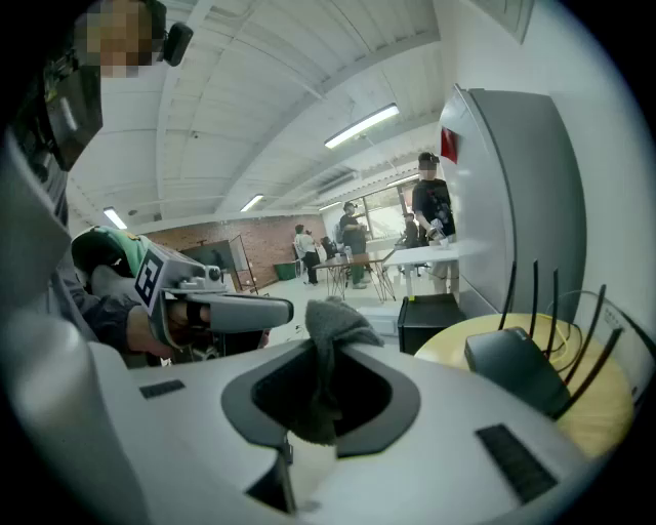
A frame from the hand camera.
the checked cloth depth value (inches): no checked cloth in this image
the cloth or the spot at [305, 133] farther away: spot at [305, 133]
